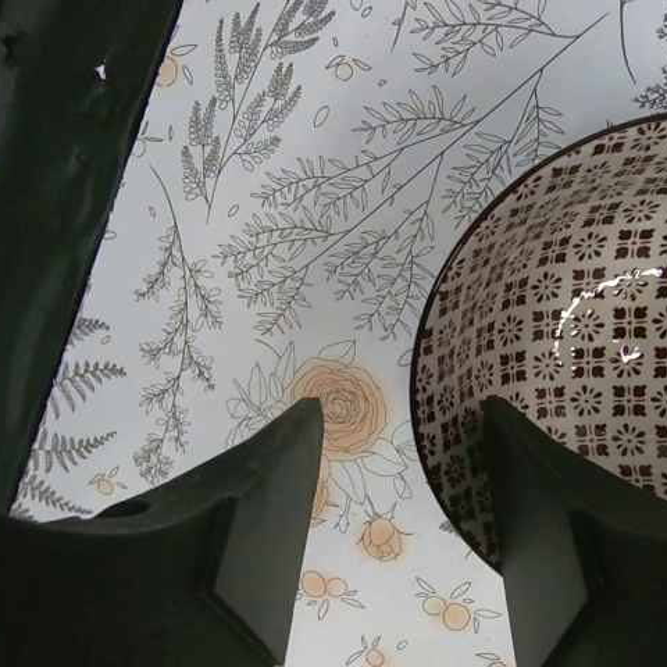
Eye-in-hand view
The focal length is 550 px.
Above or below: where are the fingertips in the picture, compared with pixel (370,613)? Above
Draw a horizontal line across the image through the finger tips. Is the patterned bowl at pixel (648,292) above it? Yep
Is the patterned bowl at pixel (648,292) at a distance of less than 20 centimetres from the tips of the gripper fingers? Yep
